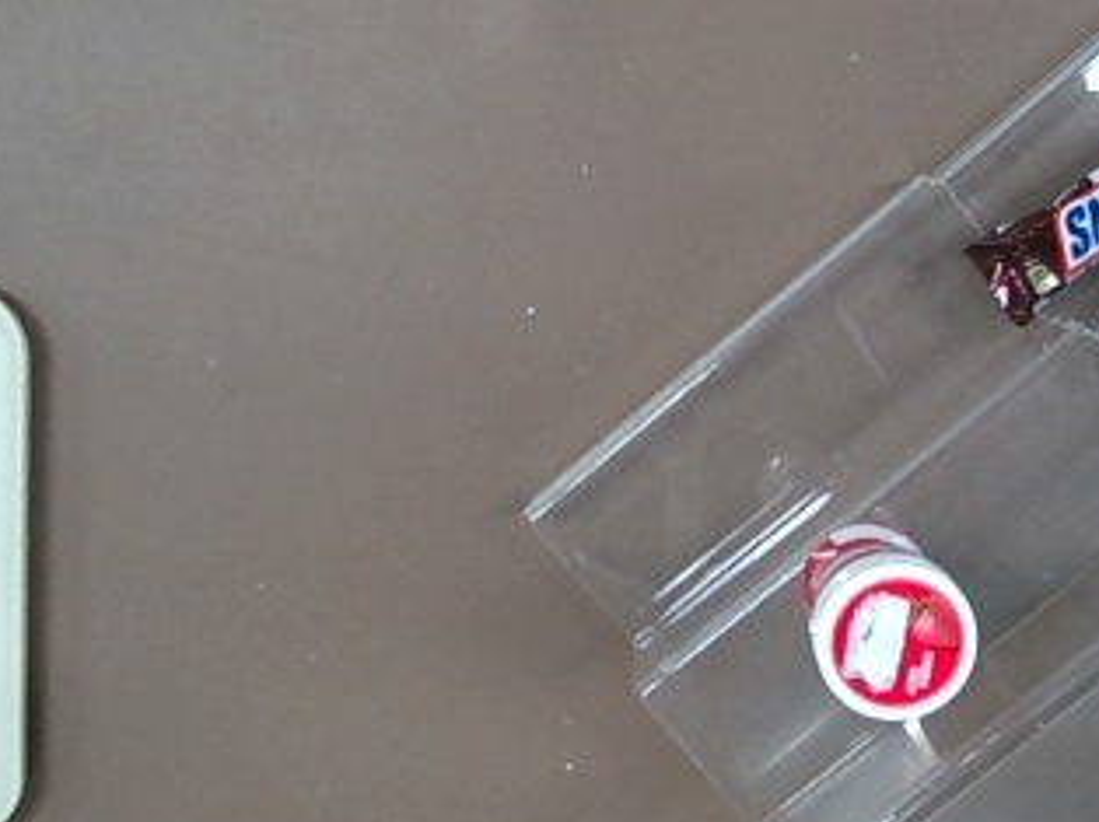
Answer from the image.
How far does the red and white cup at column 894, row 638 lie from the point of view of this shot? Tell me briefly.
0.408 meters from the camera.
